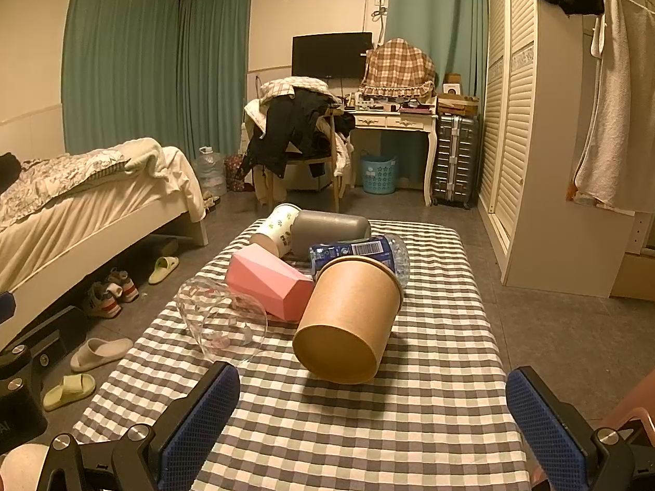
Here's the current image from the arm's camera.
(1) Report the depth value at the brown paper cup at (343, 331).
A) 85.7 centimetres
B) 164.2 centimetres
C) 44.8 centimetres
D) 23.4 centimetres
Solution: D
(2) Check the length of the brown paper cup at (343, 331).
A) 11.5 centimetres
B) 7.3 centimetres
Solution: A
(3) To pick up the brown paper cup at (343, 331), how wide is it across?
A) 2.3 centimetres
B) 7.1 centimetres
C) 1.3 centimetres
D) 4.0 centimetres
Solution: B
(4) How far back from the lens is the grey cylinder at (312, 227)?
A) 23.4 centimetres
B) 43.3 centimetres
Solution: B
